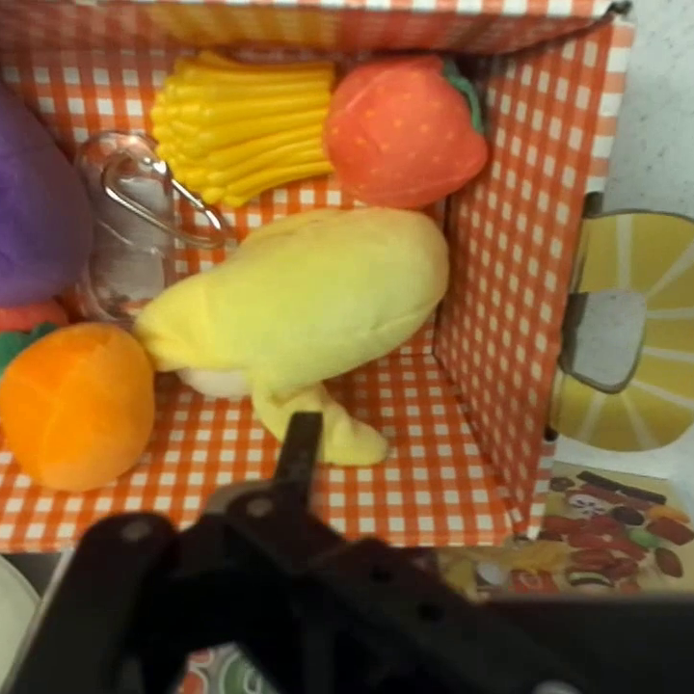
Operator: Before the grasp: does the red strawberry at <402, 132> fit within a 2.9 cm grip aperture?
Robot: no
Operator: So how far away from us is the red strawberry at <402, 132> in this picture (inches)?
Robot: 8.7 in
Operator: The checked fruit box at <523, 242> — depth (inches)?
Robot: 8.9 in
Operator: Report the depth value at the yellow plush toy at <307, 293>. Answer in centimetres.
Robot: 24.2 cm
